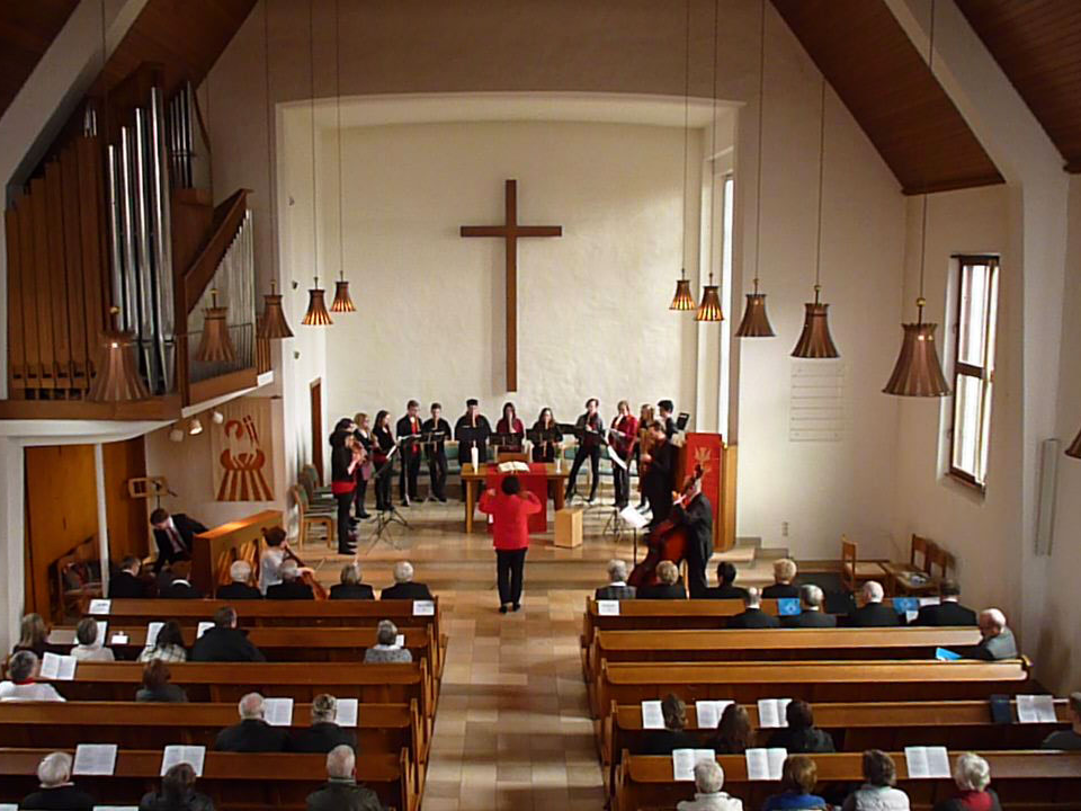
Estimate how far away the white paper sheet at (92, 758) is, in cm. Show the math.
Endpoints: (73, 759), (116, 759)
Physical size: about 23.5 cm
Size in pixels = 116 - 73 = 43 px
Focal length: about 1100 px
Depth = focal length * physical size / size in pixels = 1100 * 23.5 / 43 = 601.2 cm
